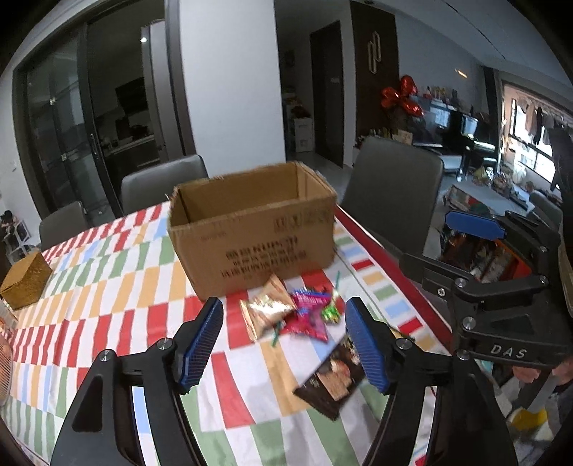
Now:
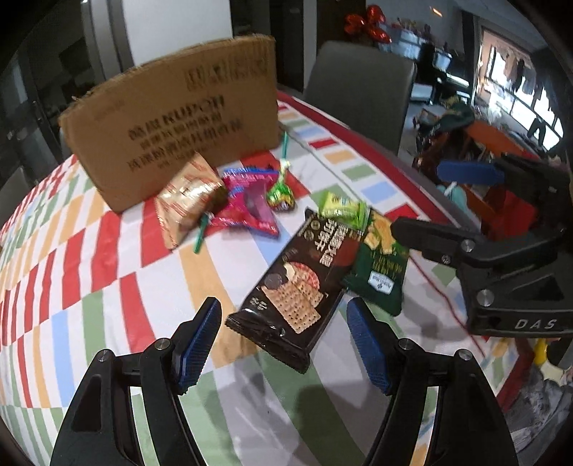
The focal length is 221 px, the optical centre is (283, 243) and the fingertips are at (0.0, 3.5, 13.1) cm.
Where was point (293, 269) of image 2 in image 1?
[335, 363]
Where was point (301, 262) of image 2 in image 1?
[340, 360]
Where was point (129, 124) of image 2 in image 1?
[227, 248]
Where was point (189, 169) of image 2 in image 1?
[270, 288]
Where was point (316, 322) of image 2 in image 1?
[346, 395]
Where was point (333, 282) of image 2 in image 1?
[358, 374]
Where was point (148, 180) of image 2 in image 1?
[233, 285]
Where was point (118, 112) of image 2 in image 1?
[219, 239]
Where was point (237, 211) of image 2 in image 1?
[303, 325]
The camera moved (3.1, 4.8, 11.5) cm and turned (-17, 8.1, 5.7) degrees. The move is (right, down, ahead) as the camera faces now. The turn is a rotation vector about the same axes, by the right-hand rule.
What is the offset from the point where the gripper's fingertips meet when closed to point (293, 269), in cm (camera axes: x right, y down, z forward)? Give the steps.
In image 1: (335, 363)
Lens distortion: too large to triangulate
Estimated depth: about 15.8 cm
Right of the camera = (x - centre x) * depth / focal length = (293 - 283) * 15.8 / 221 = 0.7 cm
Down from the camera = (y - centre y) * depth / focal length = (269 - 243) * 15.8 / 221 = 1.9 cm
Offset = (right, down, depth) - fingertips = (0.7, 1.9, 15.8) - (0.0, 3.5, 13.1) = (0.7, -1.6, 2.7) cm
Would the fingertips close on that exact spot? no
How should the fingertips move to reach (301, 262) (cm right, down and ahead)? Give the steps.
In image 1: (340, 360)
Lens distortion: too large to triangulate
Estimated depth: about 16.1 cm
Right of the camera = (x - centre x) * depth / focal length = (301 - 283) * 16.1 / 221 = 1.3 cm
Down from the camera = (y - centre y) * depth / focal length = (262 - 243) * 16.1 / 221 = 1.4 cm
Offset = (right, down, depth) - fingertips = (1.3, 1.4, 16.1) - (0.0, 3.5, 13.1) = (1.3, -2.1, 3.0) cm
Would the fingertips close on that exact spot? no
